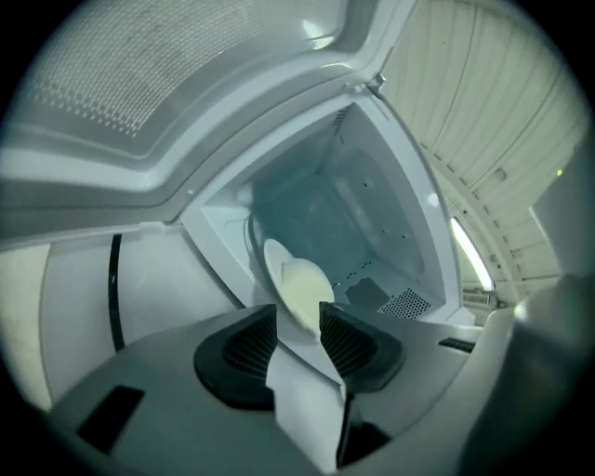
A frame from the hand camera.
Q: Give me the range from the camera to the spot at (212, 219).
A: ~122 millimetres
Q: What's the depth to the open appliance located at (373, 215)?
A: ~246 millimetres
Q: camera to the spot at (267, 187) distance pls
A: ~254 millimetres
Q: What is the depth value of the spot at (234, 261)?
A: ~123 millimetres
Q: What distance is the spot at (366, 152) from the camera at?
A: ~132 millimetres
Q: How far is the spot at (264, 206) from where the picture was taken?
A: ~332 millimetres
